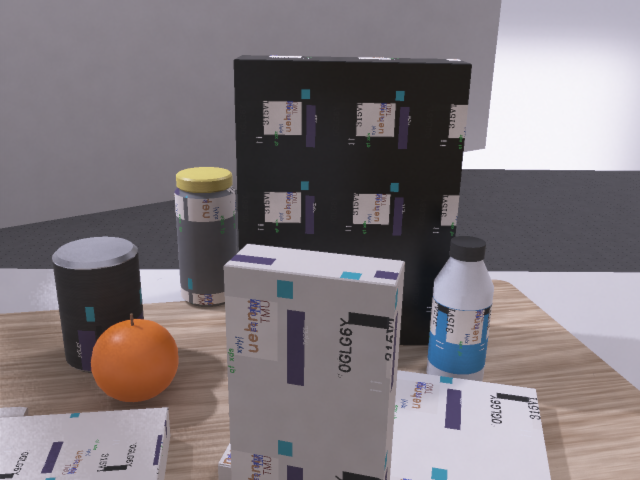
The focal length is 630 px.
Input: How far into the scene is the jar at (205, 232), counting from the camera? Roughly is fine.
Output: about 67 cm
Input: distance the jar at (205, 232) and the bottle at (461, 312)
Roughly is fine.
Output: about 29 cm
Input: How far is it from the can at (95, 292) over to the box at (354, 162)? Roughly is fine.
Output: about 26 cm
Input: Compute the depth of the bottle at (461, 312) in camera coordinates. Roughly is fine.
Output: about 54 cm
